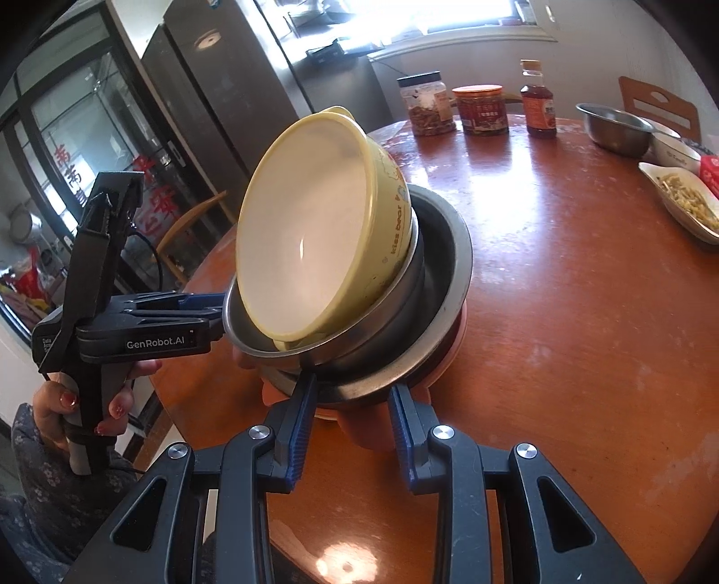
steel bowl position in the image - (360, 333)
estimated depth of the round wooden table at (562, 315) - 153mm.
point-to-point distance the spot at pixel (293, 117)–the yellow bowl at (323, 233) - 899mm.
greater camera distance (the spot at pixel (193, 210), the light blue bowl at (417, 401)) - No light blue bowl in this image.
